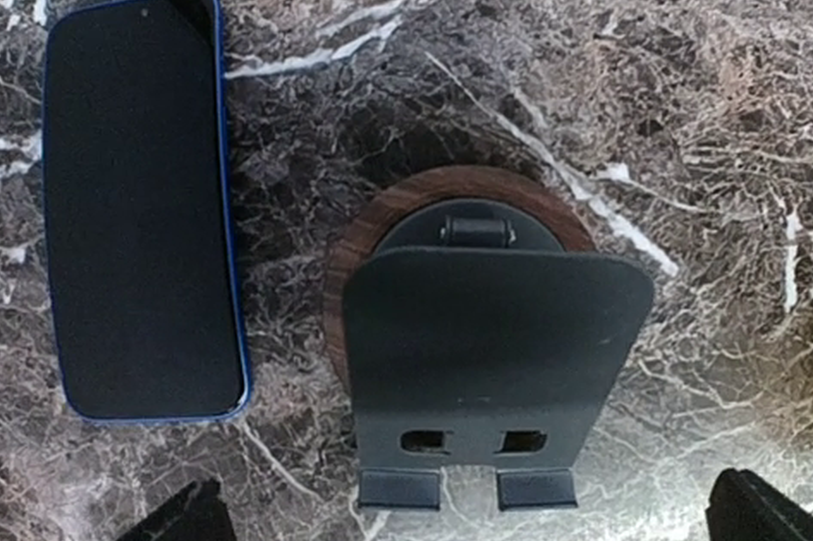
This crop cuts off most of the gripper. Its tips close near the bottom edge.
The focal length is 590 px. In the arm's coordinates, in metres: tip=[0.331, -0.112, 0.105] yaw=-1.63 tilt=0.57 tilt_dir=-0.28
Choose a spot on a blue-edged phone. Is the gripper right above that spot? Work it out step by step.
Blue-edged phone: at (136, 201)
Spot straight below the gripper: (440, 433)
Error right in the image ~ -0.098 m
Error up in the image ~ 0.067 m
Image right, in the arm's axes = (cos(yaw), sin(yaw)) = (cos(-1.63), sin(-1.63)) = (-0.059, -0.998)
Image up, in the arm's axes = (-sin(yaw), cos(yaw)) = (0.998, -0.059)
Move = error right * image right + error up * image up = -0.098 * (-0.059, -0.998) + 0.067 * (0.998, -0.059) = (0.073, 0.094) m
Goal = tip + move = (0.331, -0.112) + (0.073, 0.094) = (0.404, -0.018) m
Distance to move = sqrt(0.073**2 + 0.094**2) = 0.119 m
Lined up (within 0.02 m)? 0.119 >= 0.02, so no
